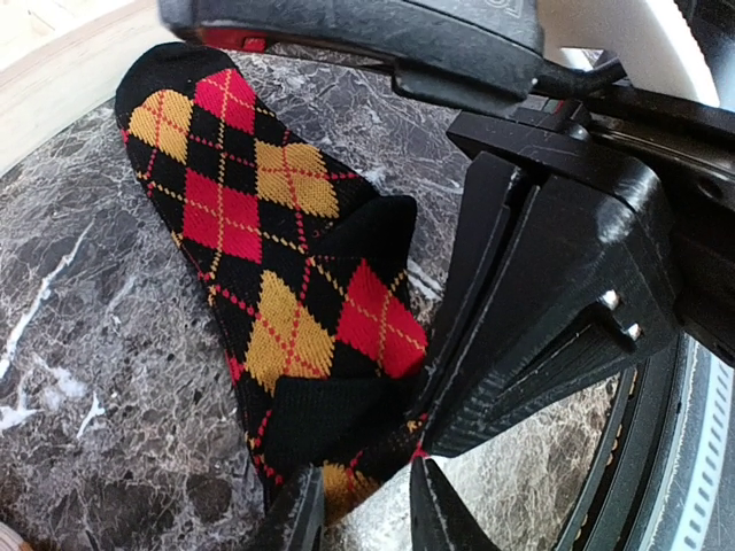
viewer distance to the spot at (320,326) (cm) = 14.3
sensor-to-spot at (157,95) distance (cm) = 16.5
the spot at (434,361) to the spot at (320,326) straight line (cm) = 5.4
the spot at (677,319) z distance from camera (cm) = 8.2
